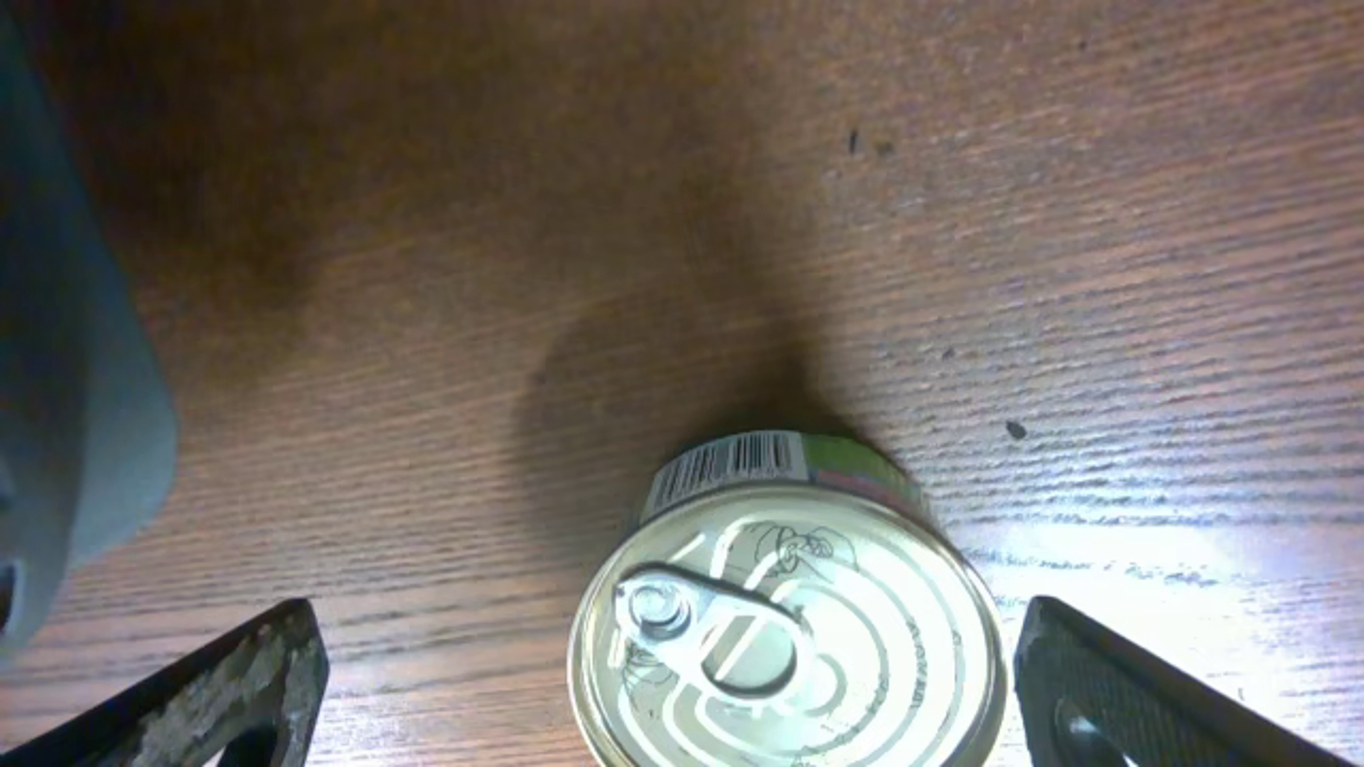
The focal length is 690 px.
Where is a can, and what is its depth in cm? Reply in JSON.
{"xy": [783, 640], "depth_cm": 12.0}
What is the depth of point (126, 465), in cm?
14.9
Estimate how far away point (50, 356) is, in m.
0.130
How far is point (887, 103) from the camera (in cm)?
12.5
